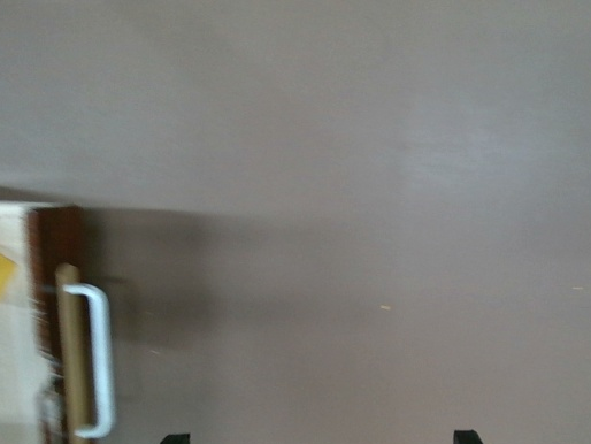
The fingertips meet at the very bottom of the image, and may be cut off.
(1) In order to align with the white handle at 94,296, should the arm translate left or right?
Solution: Left
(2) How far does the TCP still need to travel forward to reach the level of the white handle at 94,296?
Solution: About 29 centimeters
